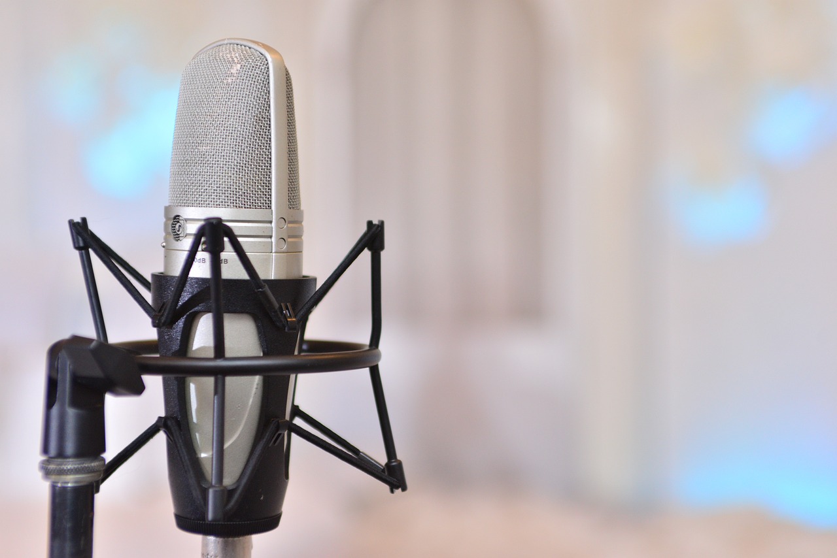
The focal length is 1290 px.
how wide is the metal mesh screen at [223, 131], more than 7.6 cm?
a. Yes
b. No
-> b
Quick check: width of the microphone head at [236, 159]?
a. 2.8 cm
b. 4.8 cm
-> b
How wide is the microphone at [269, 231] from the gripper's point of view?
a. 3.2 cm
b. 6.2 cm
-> b
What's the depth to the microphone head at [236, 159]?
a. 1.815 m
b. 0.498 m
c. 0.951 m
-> b
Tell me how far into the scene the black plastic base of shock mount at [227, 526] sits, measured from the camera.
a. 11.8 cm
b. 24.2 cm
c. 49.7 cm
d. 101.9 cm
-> c
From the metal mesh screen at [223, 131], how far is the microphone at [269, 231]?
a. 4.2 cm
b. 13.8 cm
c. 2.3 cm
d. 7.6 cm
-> a
